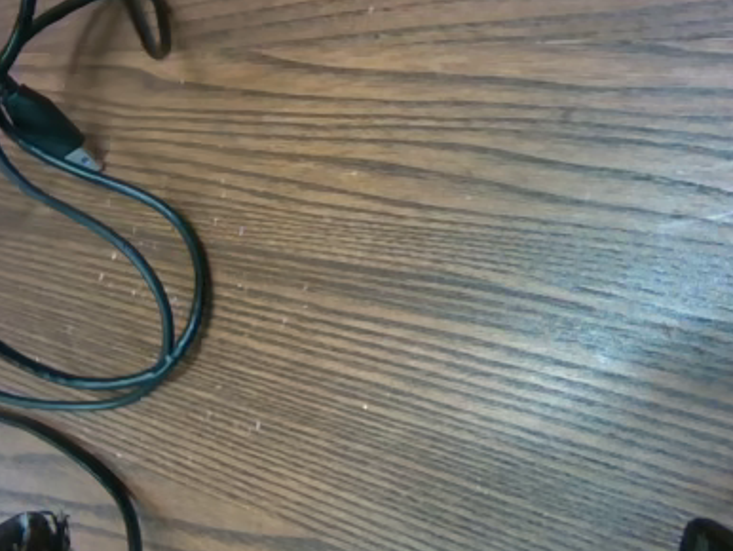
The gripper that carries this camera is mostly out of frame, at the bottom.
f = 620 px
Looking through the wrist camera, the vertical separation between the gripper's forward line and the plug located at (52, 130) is 0.037m up.
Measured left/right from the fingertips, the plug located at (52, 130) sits 0.143m to the left.
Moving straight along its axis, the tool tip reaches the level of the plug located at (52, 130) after 0.202m.
